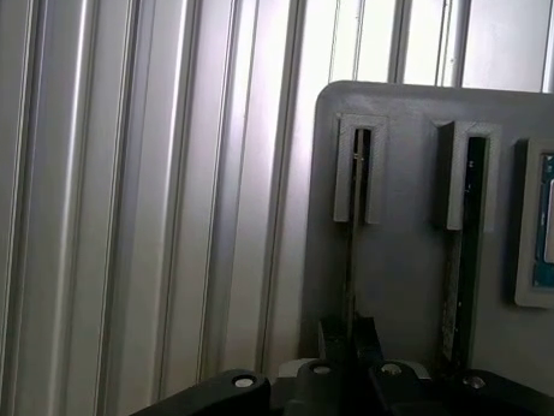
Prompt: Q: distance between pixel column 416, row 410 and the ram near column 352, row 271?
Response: Approximately 7.7 cm

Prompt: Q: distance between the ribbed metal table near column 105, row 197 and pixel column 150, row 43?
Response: Approximately 6.3 cm

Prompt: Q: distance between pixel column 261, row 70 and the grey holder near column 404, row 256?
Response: Approximately 8.9 cm

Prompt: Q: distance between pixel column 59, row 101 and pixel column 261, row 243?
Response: Approximately 9.8 cm

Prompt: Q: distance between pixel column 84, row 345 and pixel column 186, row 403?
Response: Approximately 11.9 cm

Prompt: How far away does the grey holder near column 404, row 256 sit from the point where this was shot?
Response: Approximately 17.2 cm

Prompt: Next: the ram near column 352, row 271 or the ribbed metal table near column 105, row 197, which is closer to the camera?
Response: The ram

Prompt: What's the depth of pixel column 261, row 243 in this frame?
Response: Approximately 18.5 cm

